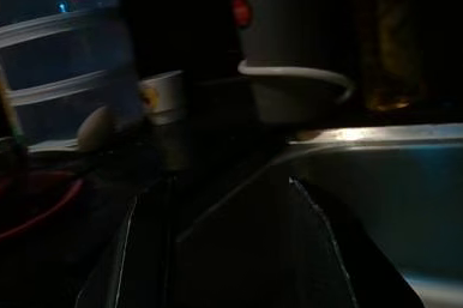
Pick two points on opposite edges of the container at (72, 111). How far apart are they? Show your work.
True size ~ 19.2 cm
Endpoints: (18, 125), (138, 96)
Size in the image = sqrt((138 - 18)**2 + (125 - 96)**2) = 123 px
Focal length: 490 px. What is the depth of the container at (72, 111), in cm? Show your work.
Depth = focal length * true size / size in the image = 490 * 19.2 / 123 = 76.5 cm
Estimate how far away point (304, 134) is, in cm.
55.0
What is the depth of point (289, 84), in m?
0.558
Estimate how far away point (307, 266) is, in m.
0.091
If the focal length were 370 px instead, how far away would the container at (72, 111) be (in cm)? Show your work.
Depth = focal length * true size / size in the image = 370 * 19.2 / 123 = 57.8 cm
